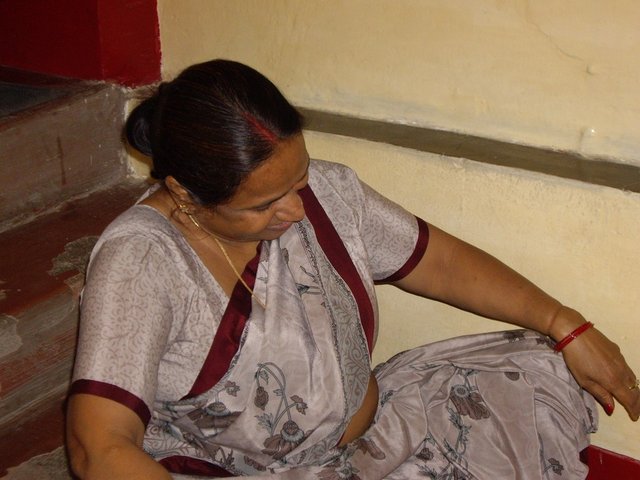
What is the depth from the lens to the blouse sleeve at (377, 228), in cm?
161.0
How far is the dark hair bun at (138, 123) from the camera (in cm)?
155.0
